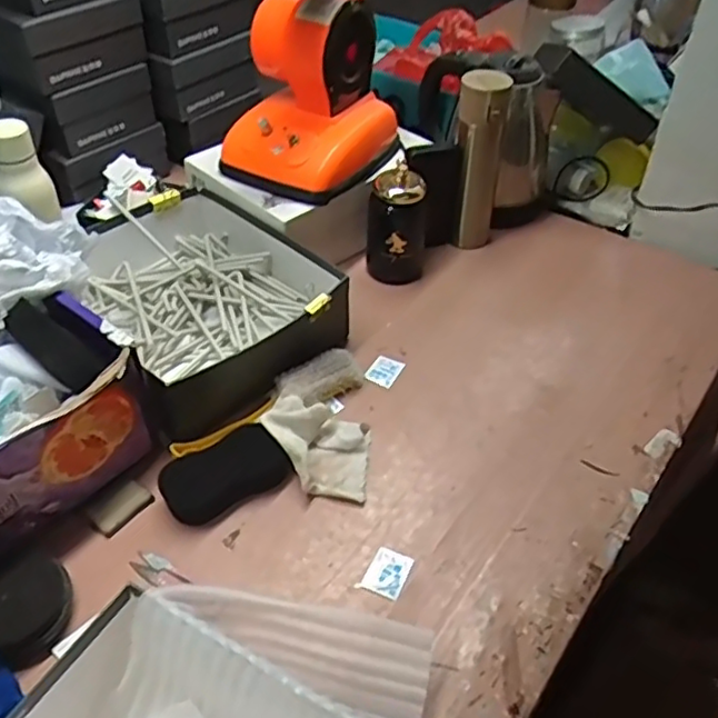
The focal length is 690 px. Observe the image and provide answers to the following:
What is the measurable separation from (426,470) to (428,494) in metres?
0.03

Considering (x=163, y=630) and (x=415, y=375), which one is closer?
(x=163, y=630)

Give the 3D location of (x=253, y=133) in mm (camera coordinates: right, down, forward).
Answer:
(-134, -288, 884)

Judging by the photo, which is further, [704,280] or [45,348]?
[704,280]

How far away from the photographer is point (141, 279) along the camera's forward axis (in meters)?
0.88

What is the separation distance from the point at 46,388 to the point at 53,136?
0.50 meters

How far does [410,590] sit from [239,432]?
23.3 cm

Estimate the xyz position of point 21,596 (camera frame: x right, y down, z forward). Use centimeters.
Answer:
(-28.7, 20.2, 58.8)

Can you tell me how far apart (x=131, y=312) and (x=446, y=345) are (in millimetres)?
395

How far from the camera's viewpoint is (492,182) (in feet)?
3.14

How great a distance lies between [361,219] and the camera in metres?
0.93

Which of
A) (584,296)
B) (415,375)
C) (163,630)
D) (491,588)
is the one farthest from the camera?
(584,296)

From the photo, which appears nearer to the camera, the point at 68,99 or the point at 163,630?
the point at 163,630

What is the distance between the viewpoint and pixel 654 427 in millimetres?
765

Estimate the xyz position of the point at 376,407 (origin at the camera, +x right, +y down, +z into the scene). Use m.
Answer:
(0.019, 0.054, 0.779)

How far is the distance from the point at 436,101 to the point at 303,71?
0.842 ft

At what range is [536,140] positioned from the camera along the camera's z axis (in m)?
0.96

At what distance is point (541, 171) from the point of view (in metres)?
1.02

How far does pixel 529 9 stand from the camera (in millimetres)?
1195

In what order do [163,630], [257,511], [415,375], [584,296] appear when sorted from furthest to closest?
[584,296] → [415,375] → [257,511] → [163,630]

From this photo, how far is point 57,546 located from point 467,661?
39.0 centimetres

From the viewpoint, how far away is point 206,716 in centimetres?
49.0

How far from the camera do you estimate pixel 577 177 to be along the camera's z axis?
105.5 cm
